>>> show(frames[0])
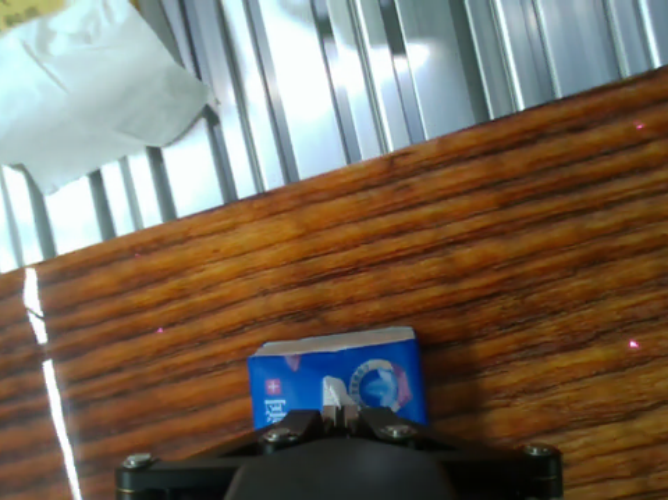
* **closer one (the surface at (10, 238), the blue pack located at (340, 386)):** the blue pack located at (340, 386)
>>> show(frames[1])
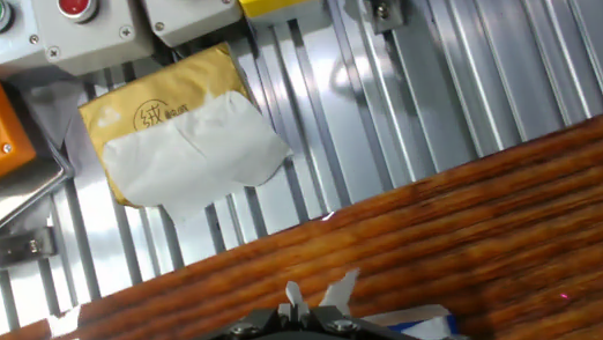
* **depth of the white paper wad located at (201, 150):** 41.0 cm
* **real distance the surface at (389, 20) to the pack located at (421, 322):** 25.7 cm
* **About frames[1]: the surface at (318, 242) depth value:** 45.1 cm
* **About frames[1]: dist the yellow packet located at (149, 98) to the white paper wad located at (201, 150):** 6.0 cm
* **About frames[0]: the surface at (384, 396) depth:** 32.8 cm
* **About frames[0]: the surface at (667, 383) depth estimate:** 35.7 cm
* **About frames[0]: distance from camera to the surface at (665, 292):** 35.7 cm
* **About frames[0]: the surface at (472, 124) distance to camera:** 36.9 cm
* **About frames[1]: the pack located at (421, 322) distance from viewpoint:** 39.8 cm
